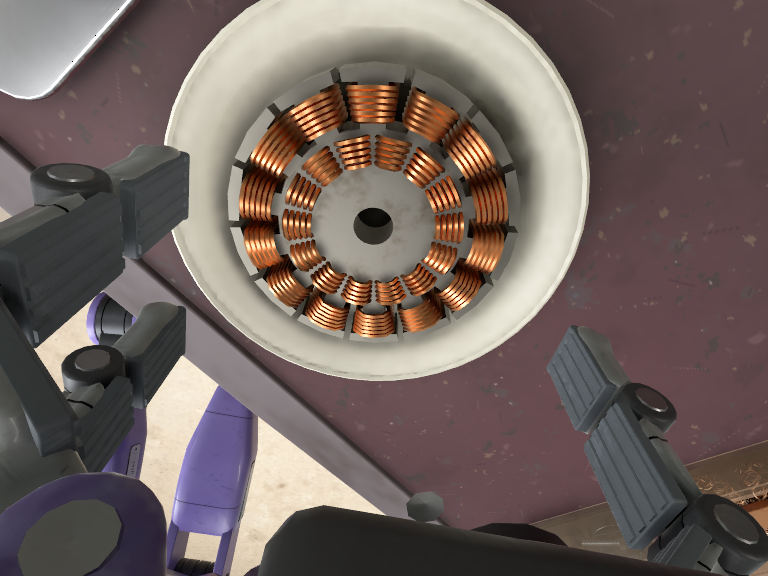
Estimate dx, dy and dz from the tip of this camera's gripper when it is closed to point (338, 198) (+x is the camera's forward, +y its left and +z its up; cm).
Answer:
(4.3, 1.9, 4.5)

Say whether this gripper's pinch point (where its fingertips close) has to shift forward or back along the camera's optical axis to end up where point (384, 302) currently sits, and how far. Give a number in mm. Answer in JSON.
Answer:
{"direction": "forward", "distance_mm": 65}

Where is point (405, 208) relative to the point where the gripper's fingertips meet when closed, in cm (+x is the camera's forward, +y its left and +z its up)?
(4.4, -1.1, 4.1)

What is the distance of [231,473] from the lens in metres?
0.70

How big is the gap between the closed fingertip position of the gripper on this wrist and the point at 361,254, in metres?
0.06

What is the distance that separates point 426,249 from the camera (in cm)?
20.8

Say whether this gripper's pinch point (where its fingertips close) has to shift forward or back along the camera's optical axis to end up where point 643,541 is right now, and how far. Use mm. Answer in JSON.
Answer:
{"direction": "back", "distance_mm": 47}

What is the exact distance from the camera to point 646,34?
0.636 feet

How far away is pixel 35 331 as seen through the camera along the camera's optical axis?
8.1 cm

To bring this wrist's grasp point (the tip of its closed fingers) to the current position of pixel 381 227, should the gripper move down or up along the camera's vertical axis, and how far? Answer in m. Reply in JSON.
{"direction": "up", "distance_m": 0.036}

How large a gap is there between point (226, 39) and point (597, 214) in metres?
0.19

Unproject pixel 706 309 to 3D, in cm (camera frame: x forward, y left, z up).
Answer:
(26.2, -18.7, -1.2)

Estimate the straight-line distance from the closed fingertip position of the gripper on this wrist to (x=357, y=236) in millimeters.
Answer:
61

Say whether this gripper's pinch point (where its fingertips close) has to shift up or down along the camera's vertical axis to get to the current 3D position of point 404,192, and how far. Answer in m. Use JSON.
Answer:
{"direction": "up", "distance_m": 0.047}

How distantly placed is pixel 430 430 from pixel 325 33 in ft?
0.82

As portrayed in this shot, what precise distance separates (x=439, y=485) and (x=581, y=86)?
0.941ft

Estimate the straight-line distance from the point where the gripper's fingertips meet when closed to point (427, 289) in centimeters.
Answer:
6.4

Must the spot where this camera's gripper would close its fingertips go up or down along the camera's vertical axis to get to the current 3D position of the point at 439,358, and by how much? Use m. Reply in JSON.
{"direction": "down", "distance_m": 0.032}

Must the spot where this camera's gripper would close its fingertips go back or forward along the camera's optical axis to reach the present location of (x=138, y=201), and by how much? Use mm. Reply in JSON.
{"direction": "back", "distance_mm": 48}

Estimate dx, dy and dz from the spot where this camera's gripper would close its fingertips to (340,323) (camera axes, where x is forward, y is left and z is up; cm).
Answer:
(7.4, 2.1, -1.2)
